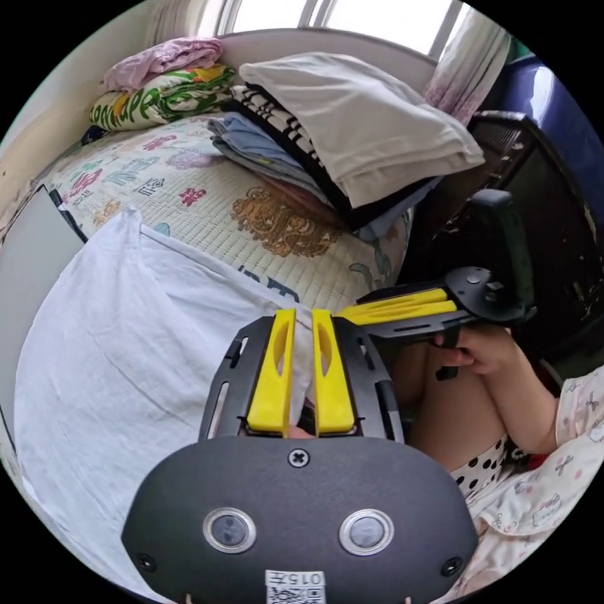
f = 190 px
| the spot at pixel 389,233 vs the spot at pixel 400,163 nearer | The spot at pixel 400,163. |
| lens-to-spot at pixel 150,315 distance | 27.7 centimeters. |
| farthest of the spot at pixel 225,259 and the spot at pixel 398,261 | The spot at pixel 398,261. |
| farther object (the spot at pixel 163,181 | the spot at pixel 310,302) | The spot at pixel 163,181. |
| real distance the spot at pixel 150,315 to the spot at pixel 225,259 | 19.7 centimeters. |
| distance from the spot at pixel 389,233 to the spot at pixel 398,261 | 10.2 centimeters. |
